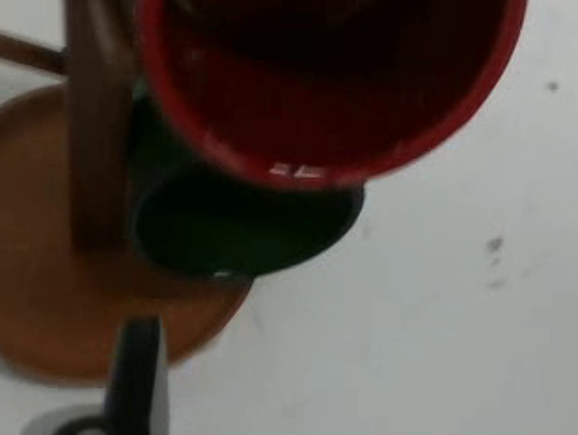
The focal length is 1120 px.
Q: Depth reading at pixel (263, 172)?
A: 292 mm.
Q: How much farther off is pixel (461, 148) than pixel (97, 374)?
A: 96 mm.
Q: For this image, determine the depth of pixel (243, 322).
A: 492 mm.
Q: Give me the depth of pixel (336, 288).
A: 507 mm.
Q: Find the real distance, not the image one, between pixel (263, 172) and pixel (192, 58).
A: 54 mm.
